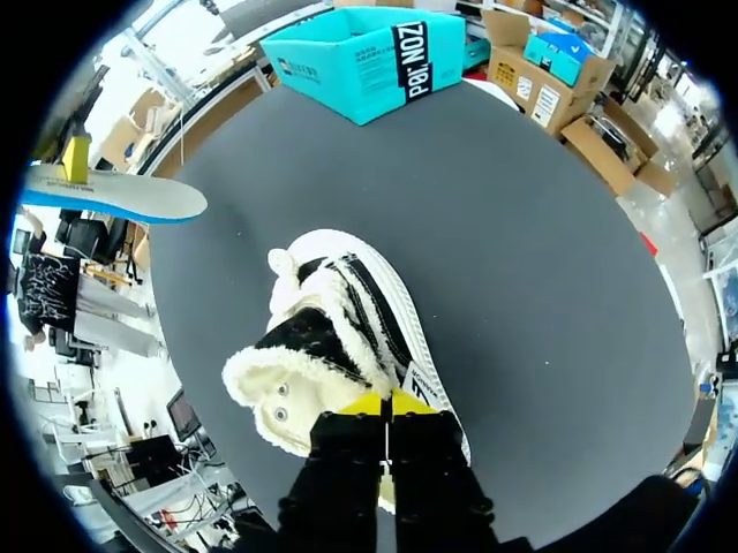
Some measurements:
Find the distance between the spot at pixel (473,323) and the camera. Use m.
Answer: 0.220 metres
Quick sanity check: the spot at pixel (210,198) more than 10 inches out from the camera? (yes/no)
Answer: yes
